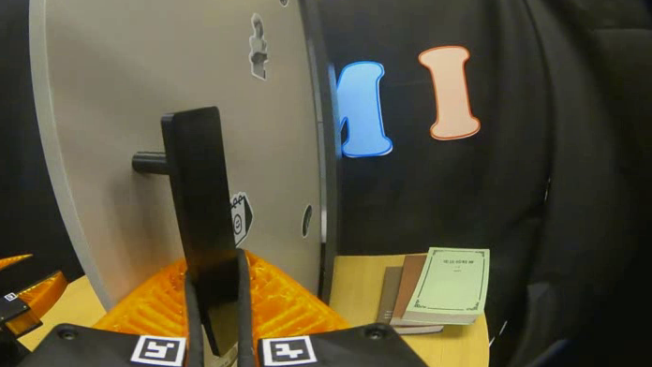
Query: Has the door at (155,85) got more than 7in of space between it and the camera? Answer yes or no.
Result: No
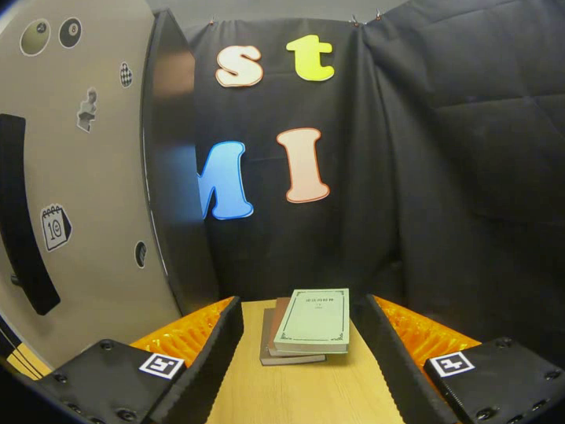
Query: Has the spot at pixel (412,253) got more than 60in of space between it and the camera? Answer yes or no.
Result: No
